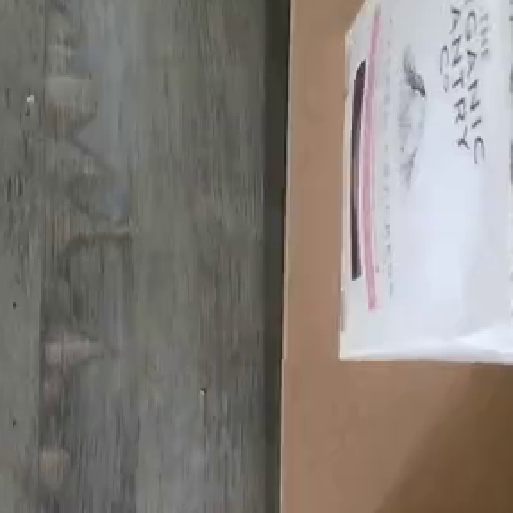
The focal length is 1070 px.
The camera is 17.7 inches above the floor.
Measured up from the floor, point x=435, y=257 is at 7.9 inches.
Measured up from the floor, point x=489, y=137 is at 9.4 inches.
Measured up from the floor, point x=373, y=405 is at 2.8 inches.
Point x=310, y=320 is 2.7 inches above the floor.
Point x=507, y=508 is 2.9 inches above the floor.
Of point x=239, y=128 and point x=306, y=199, point x=239, y=128 is lower.
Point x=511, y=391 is 2.9 inches above the floor.
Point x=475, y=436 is 2.8 inches above the floor.
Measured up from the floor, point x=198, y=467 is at 0.0 inches.
